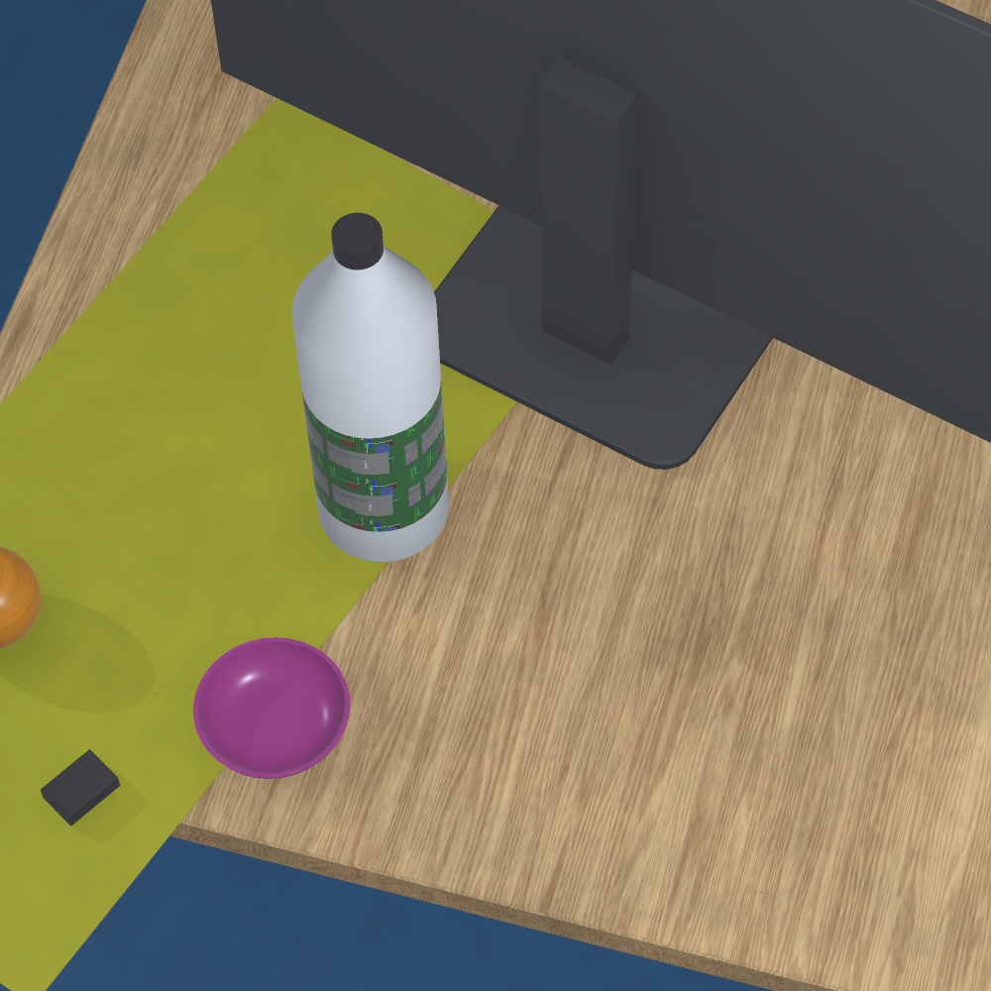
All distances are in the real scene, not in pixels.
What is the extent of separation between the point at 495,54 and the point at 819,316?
0.873 ft

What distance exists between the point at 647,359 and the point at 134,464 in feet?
1.174

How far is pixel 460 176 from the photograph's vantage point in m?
2.069

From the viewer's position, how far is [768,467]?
6.778ft

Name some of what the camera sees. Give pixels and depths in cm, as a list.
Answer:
- monitor (679, 182): 193.1 cm
- bottle (373, 395): 185.8 cm

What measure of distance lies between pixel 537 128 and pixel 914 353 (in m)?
0.282

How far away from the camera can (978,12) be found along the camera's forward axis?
2265mm

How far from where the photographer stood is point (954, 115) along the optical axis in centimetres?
172.7

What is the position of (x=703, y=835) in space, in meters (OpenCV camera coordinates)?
(0.131, 0.214, 1.927)

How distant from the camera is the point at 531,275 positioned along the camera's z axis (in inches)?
84.14

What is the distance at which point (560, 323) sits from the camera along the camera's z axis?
2092 mm

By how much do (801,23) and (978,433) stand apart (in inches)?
13.76

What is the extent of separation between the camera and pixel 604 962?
9.390 feet

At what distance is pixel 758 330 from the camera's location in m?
2.013

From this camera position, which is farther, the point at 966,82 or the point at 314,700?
the point at 314,700

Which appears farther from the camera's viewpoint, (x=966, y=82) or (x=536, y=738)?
(x=536, y=738)

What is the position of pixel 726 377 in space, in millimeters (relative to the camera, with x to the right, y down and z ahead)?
(158, -81, 2091)
